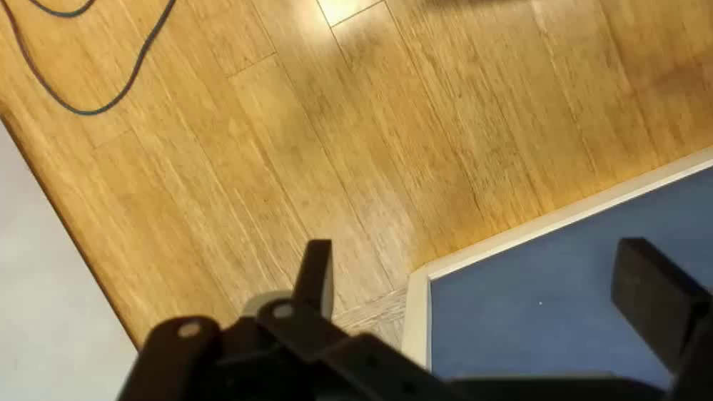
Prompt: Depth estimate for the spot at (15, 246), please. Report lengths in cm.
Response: 115.3 centimeters

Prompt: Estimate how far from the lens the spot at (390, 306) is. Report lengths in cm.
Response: 126.6 centimeters

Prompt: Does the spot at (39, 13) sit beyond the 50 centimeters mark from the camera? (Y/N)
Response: Y

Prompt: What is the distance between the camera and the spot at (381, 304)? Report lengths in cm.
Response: 126.7 centimeters

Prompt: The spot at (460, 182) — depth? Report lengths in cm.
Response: 118.3 centimeters

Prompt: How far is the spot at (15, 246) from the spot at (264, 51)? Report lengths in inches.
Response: 26.9 inches

